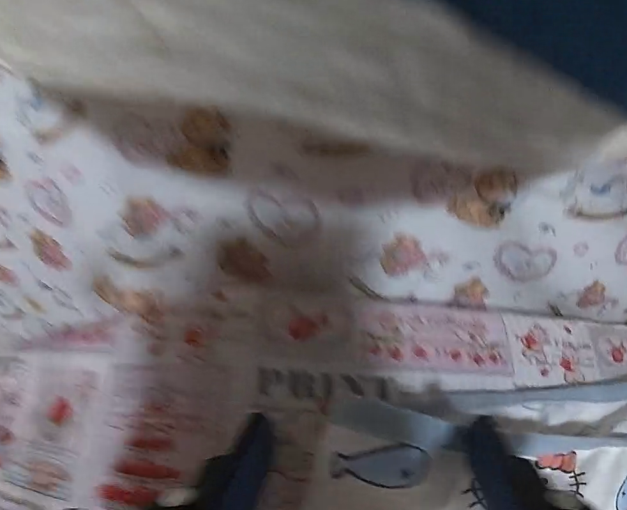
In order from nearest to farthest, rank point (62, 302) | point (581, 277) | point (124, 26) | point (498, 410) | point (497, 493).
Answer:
point (124, 26) → point (497, 493) → point (498, 410) → point (581, 277) → point (62, 302)

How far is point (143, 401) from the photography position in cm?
13.2

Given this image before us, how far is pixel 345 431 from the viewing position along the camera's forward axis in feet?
0.386

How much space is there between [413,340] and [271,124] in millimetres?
106

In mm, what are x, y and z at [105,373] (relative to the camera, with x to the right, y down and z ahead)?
(-88, 45, 141)

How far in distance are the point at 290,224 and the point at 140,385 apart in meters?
0.095

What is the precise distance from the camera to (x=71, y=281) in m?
0.216

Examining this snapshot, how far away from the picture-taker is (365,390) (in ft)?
0.463

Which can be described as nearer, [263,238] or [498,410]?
[498,410]

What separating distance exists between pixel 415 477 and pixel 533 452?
0.168 ft

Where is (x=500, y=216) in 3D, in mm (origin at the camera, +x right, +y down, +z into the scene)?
(87, -21, 170)

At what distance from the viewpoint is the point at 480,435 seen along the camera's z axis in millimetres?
94

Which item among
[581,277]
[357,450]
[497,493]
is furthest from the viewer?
[581,277]

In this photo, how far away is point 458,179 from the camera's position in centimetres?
15.9

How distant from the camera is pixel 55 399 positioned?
0.437 ft

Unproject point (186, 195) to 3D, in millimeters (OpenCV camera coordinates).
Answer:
(-58, -28, 172)

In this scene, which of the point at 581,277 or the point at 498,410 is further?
the point at 581,277

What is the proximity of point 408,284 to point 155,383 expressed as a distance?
0.418 feet

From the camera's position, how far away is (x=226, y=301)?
0.533ft

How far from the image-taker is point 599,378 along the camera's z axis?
156 millimetres

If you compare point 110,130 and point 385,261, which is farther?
point 385,261

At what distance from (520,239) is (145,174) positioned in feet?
0.595

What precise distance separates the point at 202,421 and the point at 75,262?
0.457 ft
